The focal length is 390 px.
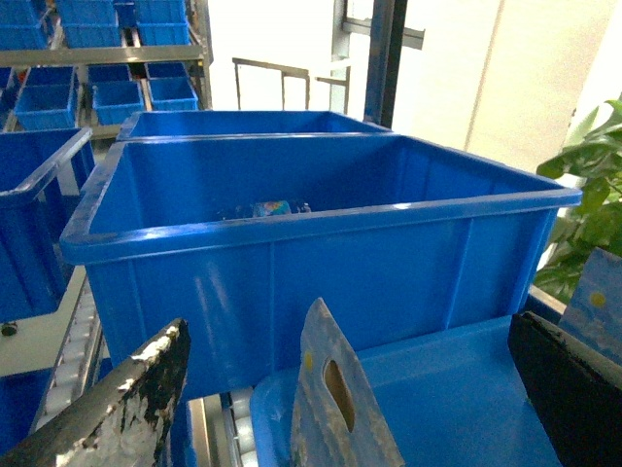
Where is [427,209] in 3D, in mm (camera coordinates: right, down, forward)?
(91, -28, 340)

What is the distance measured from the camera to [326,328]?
0.231 m

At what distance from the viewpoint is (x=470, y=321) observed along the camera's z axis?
0.443 m

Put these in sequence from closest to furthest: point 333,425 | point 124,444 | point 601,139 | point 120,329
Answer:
point 124,444
point 333,425
point 120,329
point 601,139

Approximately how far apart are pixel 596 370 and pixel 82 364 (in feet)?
1.642

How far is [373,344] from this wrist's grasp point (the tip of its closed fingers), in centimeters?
31.3

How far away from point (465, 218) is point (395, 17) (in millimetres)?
545

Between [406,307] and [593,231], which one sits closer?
[406,307]

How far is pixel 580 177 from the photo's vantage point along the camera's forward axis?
96.9cm

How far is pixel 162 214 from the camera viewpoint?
595 millimetres

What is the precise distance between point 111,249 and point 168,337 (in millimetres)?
193

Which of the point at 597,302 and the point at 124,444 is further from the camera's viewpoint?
the point at 597,302

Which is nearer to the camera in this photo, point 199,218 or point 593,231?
point 199,218

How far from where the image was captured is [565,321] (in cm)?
33.5

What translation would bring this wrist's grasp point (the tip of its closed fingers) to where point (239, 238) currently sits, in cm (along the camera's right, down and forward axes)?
(-6.8, -2.5, 18.1)

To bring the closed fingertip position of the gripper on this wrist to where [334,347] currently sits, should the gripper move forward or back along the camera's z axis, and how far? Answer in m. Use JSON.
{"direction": "forward", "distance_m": 0.119}

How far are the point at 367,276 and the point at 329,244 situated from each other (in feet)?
0.185

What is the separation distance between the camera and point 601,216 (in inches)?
41.16

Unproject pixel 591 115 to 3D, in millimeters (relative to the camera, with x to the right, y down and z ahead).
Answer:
(866, -407, 1253)

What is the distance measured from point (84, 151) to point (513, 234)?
2.441 ft

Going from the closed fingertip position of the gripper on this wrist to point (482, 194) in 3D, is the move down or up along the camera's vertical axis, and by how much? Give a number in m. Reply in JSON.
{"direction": "up", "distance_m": 0.086}

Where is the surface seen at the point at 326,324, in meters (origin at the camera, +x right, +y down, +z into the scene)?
(0.002, 0.049, 0.232)

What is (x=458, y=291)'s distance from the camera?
41.0 centimetres

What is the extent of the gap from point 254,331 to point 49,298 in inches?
13.50

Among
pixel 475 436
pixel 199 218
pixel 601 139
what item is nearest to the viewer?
pixel 475 436

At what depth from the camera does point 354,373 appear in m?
0.198

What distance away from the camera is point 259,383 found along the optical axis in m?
0.352
